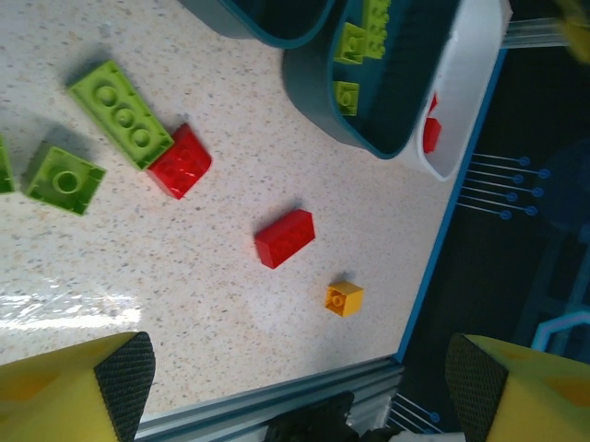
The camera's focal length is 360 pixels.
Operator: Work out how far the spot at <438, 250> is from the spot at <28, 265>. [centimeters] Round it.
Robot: ~71 centimeters
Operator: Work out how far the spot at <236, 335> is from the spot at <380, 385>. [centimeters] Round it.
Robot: ~44 centimeters
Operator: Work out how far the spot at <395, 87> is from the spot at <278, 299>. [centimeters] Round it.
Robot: ~27 centimeters
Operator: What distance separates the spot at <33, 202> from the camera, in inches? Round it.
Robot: ~8 inches
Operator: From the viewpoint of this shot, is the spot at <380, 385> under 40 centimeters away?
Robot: Nope
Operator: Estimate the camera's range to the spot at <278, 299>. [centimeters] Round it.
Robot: ~40 centimeters
